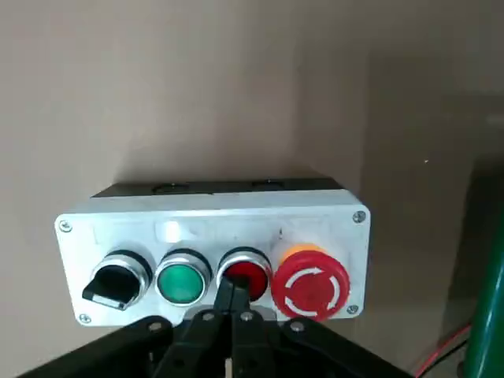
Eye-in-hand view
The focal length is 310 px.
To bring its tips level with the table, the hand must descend 3.2 inches.
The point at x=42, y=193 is 0.0 inches above the table.
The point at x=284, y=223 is 2.6 inches above the table.
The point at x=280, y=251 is 2.7 inches above the table.
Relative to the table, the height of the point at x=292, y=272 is 3.4 inches.
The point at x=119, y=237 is 2.6 inches above the table.
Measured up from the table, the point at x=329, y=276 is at 3.4 inches.
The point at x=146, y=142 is 0.0 inches above the table.
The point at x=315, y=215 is 2.6 inches above the table.
